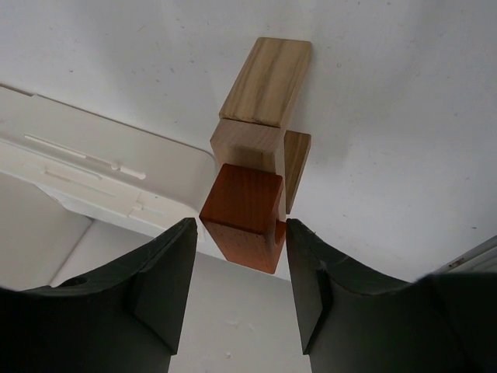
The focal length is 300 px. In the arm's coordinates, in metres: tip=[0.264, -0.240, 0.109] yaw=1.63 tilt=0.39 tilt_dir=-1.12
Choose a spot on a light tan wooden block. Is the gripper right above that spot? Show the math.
Light tan wooden block: pixel (262, 95)
Where the gripper would land: (238, 223)
Offset right in the picture ≈ -0.005 m (measured parallel to the ground, though from here the point appears right of the landing spot)
Offset up in the picture ≈ 0.038 m
Picture right, in the arm's axes = (cos(yaw), sin(yaw)) = (cos(1.63), sin(1.63)) = (-0.059, 0.998)
Picture up, in the arm's axes = (-sin(yaw), cos(yaw)) = (-0.998, -0.059)
Move = offset right × picture right + offset up × picture up = -0.005 × (-0.059, 0.998) + 0.038 × (-0.998, -0.059) = (-0.038, -0.007) m
Target = tip + move = (0.264, -0.240) + (-0.038, -0.007) = (0.226, -0.247) m
Distance to move = √((-0.038)² + (-0.007)²) = 0.039 m
Lined up (within 0.02 m)? 0.039 ≥ 0.02, so no
